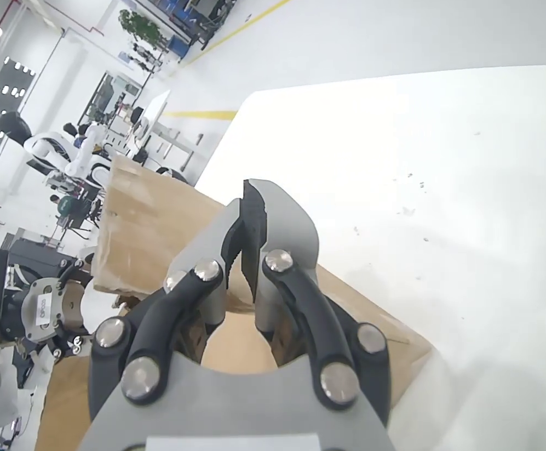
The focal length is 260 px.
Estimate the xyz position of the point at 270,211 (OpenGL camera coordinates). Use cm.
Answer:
(-0.2, 0.5, -10.2)

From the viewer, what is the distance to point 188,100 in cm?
401.3

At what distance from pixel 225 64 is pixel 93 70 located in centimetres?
447.5

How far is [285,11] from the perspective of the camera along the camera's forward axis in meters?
2.353

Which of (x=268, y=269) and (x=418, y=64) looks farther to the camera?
(x=418, y=64)

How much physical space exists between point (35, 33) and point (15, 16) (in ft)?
1.569

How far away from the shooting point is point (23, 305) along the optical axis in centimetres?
27.7

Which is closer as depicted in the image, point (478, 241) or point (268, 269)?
point (268, 269)

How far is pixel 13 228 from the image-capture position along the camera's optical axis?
5.109m

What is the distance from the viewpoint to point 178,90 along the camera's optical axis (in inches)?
190.25

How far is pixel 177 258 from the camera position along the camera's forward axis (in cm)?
9.0

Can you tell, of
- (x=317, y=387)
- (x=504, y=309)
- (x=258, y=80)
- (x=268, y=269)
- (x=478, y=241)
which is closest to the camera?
(x=317, y=387)

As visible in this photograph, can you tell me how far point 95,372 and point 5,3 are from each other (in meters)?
8.326

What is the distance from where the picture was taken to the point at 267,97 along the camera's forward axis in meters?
0.665

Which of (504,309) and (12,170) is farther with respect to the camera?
(12,170)

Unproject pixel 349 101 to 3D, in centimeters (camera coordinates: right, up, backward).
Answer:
(12.6, 20.6, -43.5)

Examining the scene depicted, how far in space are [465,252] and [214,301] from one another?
258mm

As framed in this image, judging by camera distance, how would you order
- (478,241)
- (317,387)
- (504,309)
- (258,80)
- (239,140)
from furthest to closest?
(258,80), (239,140), (478,241), (504,309), (317,387)

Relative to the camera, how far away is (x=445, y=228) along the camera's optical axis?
0.892 feet

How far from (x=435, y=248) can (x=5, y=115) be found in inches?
103.17

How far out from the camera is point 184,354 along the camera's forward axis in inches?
2.92

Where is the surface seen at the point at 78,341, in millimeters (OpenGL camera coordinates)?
(-223, -134, -282)

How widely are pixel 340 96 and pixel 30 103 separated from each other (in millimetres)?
7428
